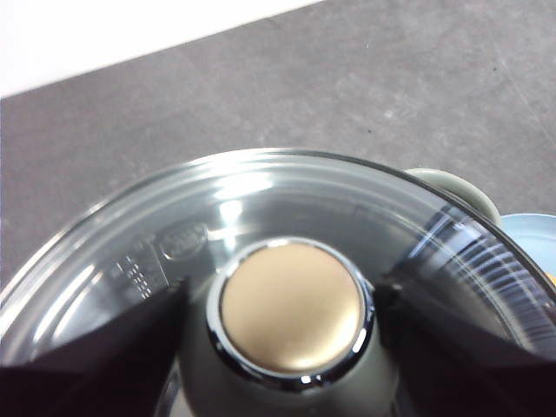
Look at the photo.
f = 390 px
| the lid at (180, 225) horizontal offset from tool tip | 5.6 centimeters left. |
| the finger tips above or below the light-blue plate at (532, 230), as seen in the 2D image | Below. |
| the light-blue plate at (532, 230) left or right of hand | Right. |
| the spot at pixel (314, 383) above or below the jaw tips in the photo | Below. |
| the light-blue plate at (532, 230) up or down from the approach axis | Down. |
